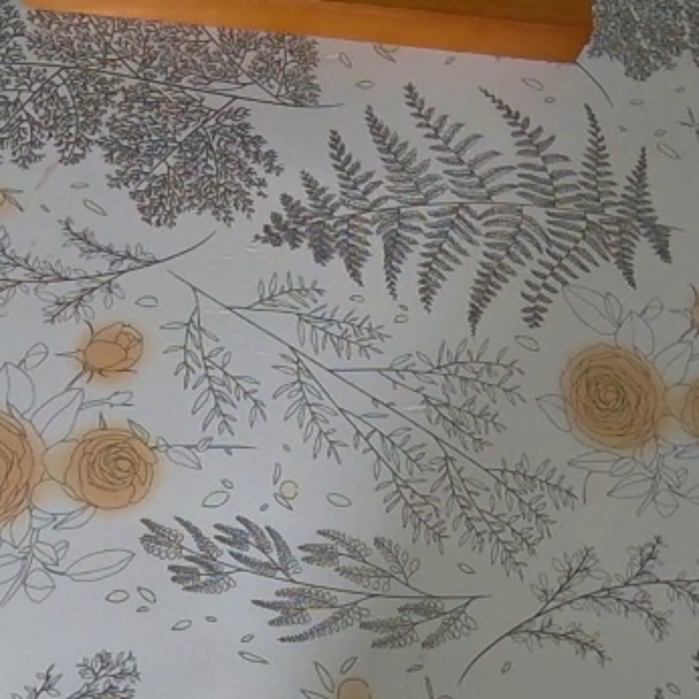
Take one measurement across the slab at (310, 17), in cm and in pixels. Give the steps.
Physical size ≈ 18.0 cm
Edges: (114, 17), (590, 17)
Size in pixels = 590 - 114 = 476 px
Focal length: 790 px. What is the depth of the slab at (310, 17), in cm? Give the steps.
Depth = focal length * physical size / size in pixels = 790 * 18.0 / 476 = 29.9 cm
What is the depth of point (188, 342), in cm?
26.3
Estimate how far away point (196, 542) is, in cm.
24.9
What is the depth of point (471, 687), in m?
0.25
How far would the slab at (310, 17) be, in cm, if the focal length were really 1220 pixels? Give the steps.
Depth = focal length * physical size / size in pixels = 1220 * 18.0 / 476 = 46.1 cm
